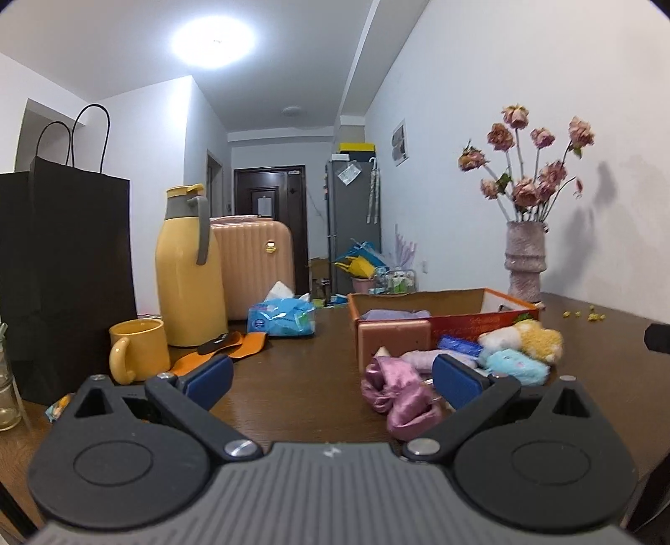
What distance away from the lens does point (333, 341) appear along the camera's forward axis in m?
0.599

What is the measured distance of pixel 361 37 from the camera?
2.157 m

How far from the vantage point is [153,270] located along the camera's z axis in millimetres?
2718

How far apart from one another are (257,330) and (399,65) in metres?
2.660

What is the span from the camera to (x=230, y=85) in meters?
2.948

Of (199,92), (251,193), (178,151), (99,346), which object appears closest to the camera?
(99,346)

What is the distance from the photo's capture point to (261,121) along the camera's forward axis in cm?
418.3

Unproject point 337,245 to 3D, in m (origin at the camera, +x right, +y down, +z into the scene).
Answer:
(0.041, -0.381, 3.411)

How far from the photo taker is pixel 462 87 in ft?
4.509

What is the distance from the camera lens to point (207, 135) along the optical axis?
341.9cm

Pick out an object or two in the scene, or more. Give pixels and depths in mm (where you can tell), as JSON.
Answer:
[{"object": "pink satin cloth", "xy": [397, 394]}, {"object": "lavender cloth", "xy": [395, 314]}, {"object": "yellow mug", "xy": [138, 355], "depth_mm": 390}, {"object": "blue tissue pack", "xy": [281, 321], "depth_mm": 615}, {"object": "orange-red cardboard box", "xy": [439, 325], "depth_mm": 467}, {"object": "yellow plush", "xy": [540, 339], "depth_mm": 392}]

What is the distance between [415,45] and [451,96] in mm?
776

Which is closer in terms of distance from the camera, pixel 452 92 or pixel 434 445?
pixel 434 445

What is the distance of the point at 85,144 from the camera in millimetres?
2438

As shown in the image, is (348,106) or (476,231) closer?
(476,231)

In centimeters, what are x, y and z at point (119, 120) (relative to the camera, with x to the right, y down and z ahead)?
(-233.4, -173.3, 247.9)

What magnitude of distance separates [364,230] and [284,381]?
3095 millimetres

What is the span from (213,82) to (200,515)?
12.473 ft
